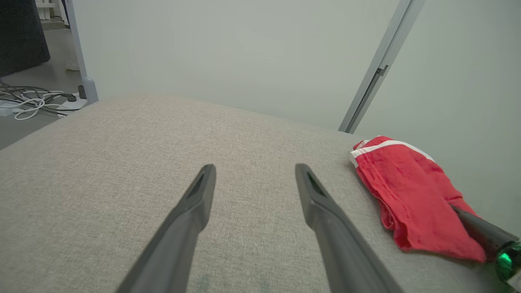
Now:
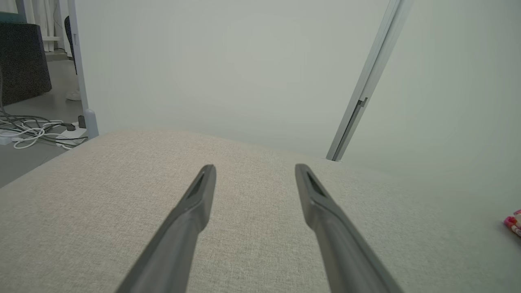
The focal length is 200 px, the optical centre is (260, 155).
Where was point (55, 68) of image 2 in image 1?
[53, 38]
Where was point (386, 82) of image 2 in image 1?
[410, 49]
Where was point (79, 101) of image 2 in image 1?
[78, 71]
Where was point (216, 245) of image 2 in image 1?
[227, 218]
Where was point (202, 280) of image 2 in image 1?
[212, 256]
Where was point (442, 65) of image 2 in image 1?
[472, 31]
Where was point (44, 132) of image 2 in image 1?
[45, 103]
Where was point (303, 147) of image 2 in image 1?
[314, 120]
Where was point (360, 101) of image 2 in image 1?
[379, 69]
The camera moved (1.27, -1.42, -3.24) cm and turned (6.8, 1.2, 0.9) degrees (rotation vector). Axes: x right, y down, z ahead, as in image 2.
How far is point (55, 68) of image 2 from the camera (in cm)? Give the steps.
Match in image 1: (53, 38)
Lens distortion: too large to triangulate
Estimated depth ≈ 196.3 cm
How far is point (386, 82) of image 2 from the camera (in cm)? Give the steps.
Match in image 1: (410, 49)
Lens distortion: too large to triangulate
Estimated depth ≈ 71.4 cm
